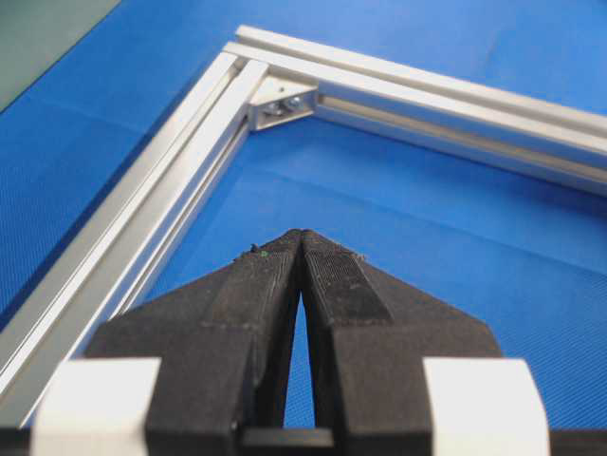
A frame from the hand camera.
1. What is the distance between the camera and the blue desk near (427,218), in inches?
Somewhere near 11.5 in.
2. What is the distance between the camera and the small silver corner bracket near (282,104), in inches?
Somewhere near 12.7 in.
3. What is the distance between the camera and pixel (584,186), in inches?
Somewhere near 11.9 in.
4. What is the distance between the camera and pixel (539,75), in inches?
Somewhere near 14.6 in.
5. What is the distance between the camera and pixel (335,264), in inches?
Somewhere near 4.6 in.
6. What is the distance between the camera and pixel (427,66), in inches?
Somewhere near 14.7 in.
